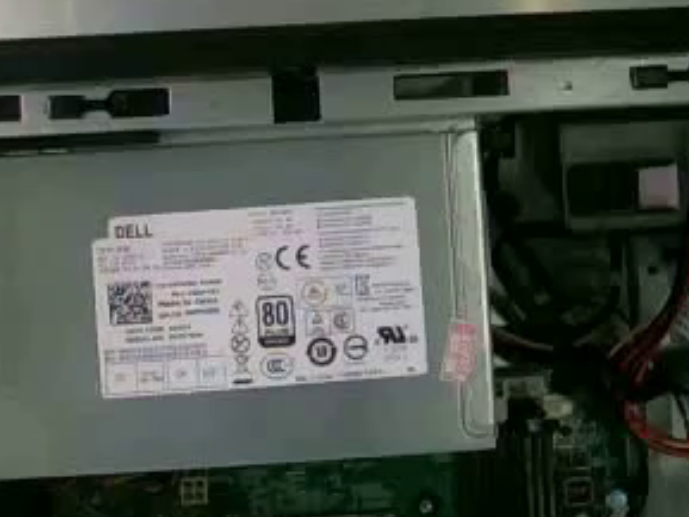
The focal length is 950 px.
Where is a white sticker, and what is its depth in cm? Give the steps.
Pixel: (301, 291)
Edges: (97, 309), (420, 285)
Size in the image = √((420 - 97)² + (309 - 285)²) = 324 px
True size ≈ 7.6 cm
Depth = focal length × true size / size in the image = 950 × 7.6 / 324 = 22.3 cm
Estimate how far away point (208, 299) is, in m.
0.222
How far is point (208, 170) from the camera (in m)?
0.223
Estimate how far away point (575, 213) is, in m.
0.228
